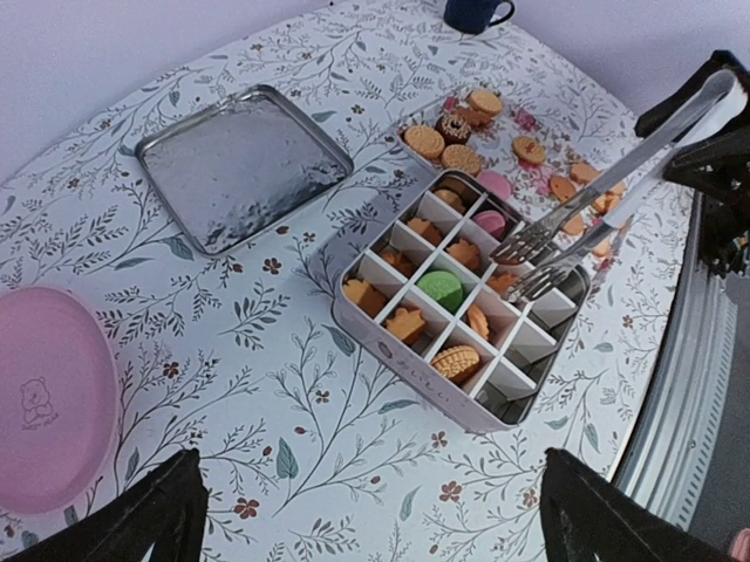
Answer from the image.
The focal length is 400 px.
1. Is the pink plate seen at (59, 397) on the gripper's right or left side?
Looks like left.
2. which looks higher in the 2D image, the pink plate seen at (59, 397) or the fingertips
The pink plate seen at (59, 397) is higher in the 2D image.
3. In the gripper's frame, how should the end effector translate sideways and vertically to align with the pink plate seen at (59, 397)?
The gripper should go 10.4 inches to the left and 4.6 inches down.
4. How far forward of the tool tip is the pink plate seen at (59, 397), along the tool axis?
4.9 inches more.
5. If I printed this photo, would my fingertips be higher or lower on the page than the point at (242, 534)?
In the photo, the fingertips appear higher than the point at (242, 534).
